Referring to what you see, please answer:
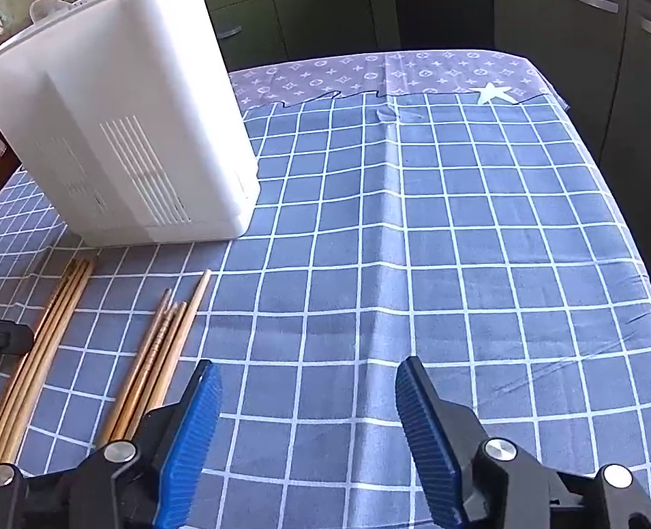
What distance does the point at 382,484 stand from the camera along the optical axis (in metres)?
0.148

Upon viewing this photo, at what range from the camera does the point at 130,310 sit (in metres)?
0.228

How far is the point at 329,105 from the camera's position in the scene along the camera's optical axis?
0.335 meters

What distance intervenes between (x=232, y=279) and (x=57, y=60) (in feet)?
0.494

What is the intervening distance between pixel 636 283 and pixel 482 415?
0.116 metres

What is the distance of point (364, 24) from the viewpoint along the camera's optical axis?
1.622 m

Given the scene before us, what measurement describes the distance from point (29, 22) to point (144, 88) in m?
1.597

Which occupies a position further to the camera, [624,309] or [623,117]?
[623,117]

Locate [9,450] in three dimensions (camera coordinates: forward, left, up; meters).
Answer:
(0.170, 0.177, -0.106)

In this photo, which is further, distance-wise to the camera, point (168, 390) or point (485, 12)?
point (485, 12)

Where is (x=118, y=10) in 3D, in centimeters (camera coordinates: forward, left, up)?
(13.5, 8.4, 10.6)

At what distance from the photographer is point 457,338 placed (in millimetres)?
184

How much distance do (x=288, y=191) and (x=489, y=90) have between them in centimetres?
20.2

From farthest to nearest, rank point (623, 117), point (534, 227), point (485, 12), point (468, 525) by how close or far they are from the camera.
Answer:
point (485, 12), point (623, 117), point (534, 227), point (468, 525)

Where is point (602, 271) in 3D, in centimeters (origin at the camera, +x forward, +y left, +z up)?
(19.0, -14.9, -0.3)

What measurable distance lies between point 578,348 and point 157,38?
0.232 m

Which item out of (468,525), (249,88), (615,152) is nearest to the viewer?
(468,525)

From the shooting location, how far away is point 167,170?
207mm

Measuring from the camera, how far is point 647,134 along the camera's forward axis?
0.526m

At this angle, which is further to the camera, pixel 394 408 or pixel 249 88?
pixel 249 88

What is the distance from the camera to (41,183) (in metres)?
0.221

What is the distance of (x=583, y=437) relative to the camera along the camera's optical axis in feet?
0.463

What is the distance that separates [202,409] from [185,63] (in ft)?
0.487
